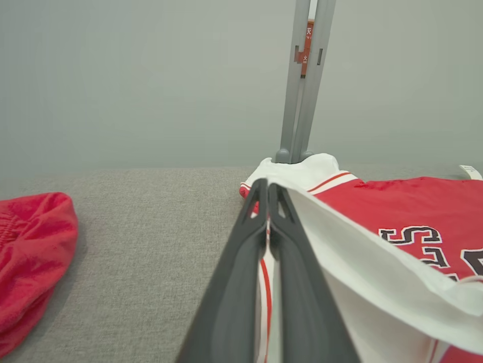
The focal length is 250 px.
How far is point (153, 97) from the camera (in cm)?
57.1
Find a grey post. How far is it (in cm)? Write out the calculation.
Pixel: (303, 81)
Edges: (287, 78), (320, 83)
Size in the image = √((320 − 287)² + (83 − 78)²) = 33 px
Real size ≈ 8.0 cm
Distance = focal length × real size ÷ size in the image = 250 × 8.0 ÷ 33 = 60.6 cm
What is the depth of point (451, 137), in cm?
74.0
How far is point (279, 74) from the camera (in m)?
0.584
